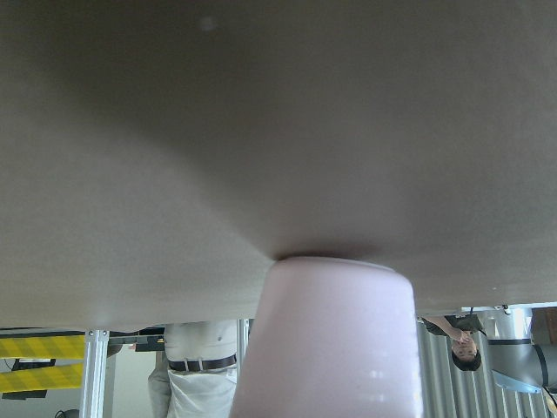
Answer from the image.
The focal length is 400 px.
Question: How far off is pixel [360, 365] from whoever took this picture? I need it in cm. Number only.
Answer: 11.6

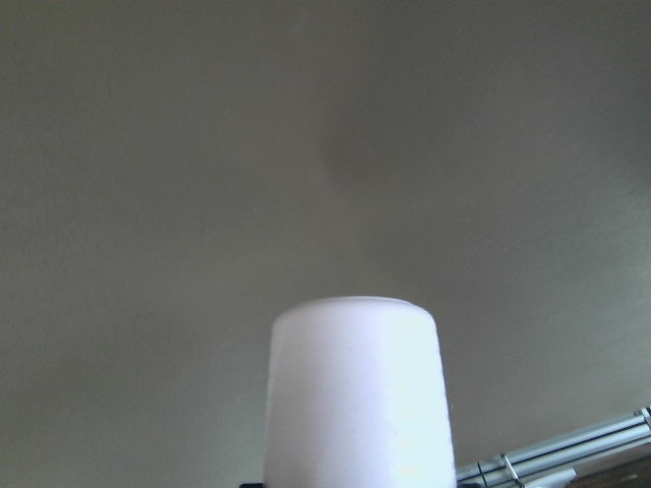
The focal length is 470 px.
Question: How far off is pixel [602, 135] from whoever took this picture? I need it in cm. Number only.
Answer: 19.5

